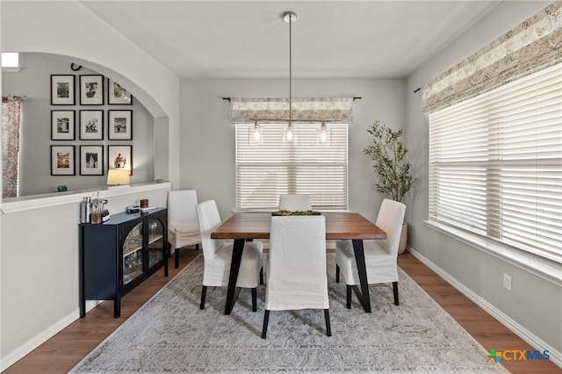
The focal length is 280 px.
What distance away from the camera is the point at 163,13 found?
8.29 ft

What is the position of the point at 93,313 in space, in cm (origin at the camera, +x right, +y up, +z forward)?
(-165, -111, 242)

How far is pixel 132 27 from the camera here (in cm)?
279

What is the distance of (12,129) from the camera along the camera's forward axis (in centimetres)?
386

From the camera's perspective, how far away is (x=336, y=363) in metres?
1.78

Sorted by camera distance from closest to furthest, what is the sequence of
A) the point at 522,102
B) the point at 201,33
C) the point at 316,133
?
the point at 522,102, the point at 201,33, the point at 316,133

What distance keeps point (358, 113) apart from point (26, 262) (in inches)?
162

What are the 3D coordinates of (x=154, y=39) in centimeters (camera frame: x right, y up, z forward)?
(-140, 162, 304)

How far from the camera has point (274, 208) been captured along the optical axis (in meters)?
4.35

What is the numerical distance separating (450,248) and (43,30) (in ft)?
13.8

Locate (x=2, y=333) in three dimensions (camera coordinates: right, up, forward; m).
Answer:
(-1.76, -0.92, 1.75)

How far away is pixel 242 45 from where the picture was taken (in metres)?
3.14

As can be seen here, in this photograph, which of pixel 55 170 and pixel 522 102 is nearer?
pixel 522 102

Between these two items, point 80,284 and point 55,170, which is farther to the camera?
point 55,170

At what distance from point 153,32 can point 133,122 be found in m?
1.57

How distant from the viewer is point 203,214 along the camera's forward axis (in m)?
2.48

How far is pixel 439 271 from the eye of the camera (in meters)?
3.26

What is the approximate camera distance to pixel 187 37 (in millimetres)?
2969

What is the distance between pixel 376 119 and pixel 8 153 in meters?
5.33

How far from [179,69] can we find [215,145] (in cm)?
117

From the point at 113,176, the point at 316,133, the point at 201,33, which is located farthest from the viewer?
the point at 316,133

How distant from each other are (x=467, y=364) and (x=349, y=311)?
882mm

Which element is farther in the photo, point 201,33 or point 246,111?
point 246,111
